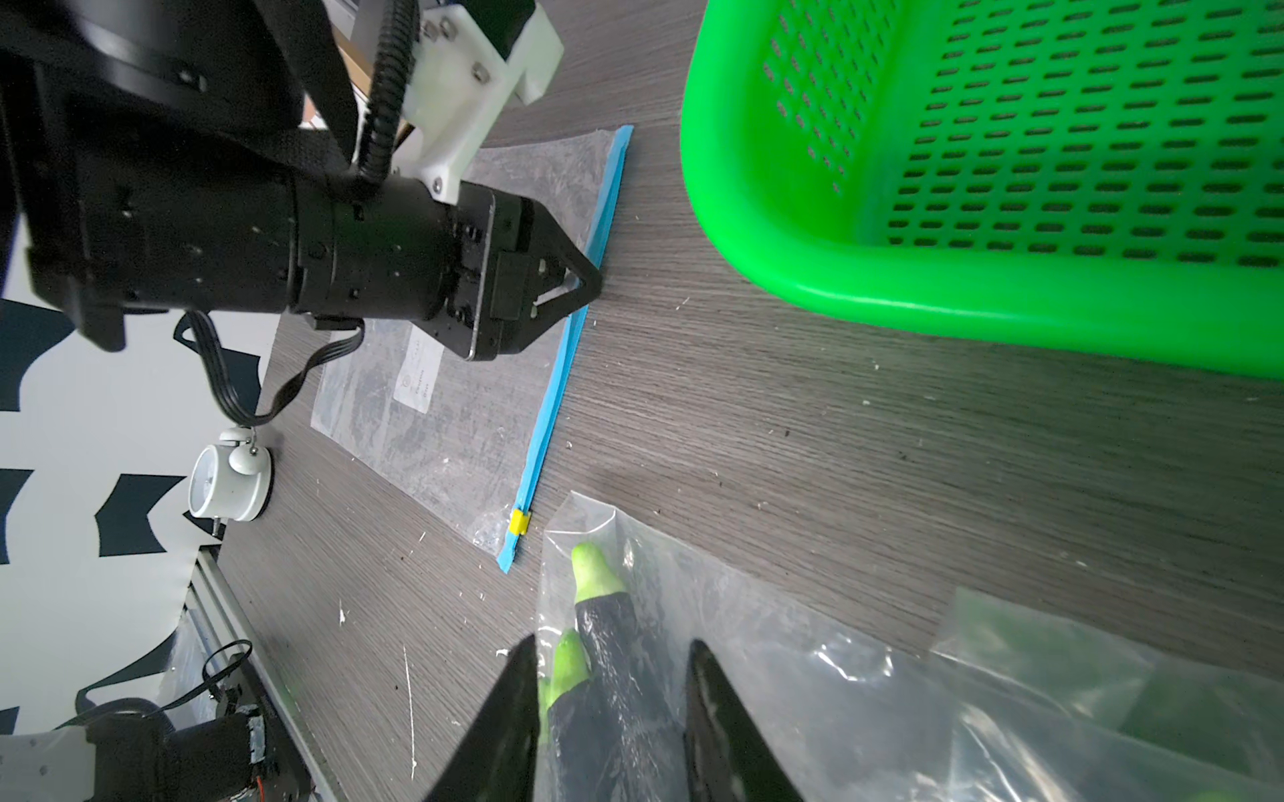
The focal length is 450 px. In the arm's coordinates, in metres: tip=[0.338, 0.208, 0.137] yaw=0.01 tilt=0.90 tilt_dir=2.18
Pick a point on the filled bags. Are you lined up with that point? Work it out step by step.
Filled bags: at (765, 660)
Spot straight below the gripper: (621, 661)
Offset right in the image ≈ -0.009 m, ignoring height (the point only appears right of the landing spot because of the viewpoint)
Offset up in the image ≈ -0.025 m
Image right, in the arm's axes = (cos(yaw), sin(yaw)) = (cos(0.01), sin(0.01)) = (1.000, 0.010)
Image up, in the arm's axes = (-sin(yaw), cos(yaw)) = (-0.010, 1.000)
Move = offset right × image right + offset up × image up = -0.009 × (1.000, 0.010) + (-0.025) × (-0.010, 1.000) = (-0.009, -0.025) m
New position = tip + move = (0.338, 0.208) + (-0.009, -0.025) = (0.329, 0.183) m
Distance to move = √((-0.009)² + (-0.025)²) = 0.027 m
Lined up (within 0.02 m)? 0.027 ≥ 0.02, so no
